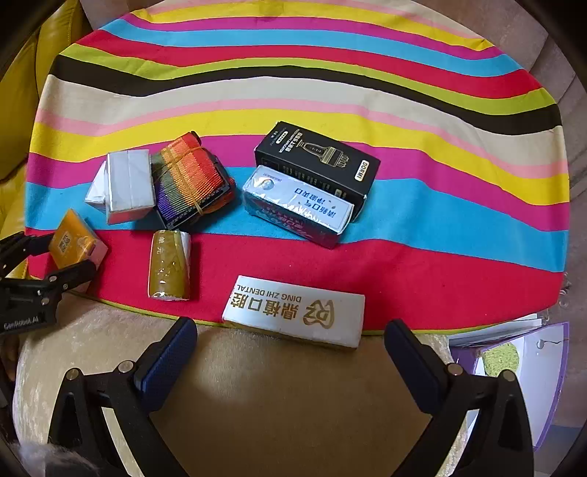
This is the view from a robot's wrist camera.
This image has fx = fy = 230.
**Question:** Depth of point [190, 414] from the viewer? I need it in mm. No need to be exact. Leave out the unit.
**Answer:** 82

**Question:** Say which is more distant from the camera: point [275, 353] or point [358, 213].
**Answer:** point [358, 213]

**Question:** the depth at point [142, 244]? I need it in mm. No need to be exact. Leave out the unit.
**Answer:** 162

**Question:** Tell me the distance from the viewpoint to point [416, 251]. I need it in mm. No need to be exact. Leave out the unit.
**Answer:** 161

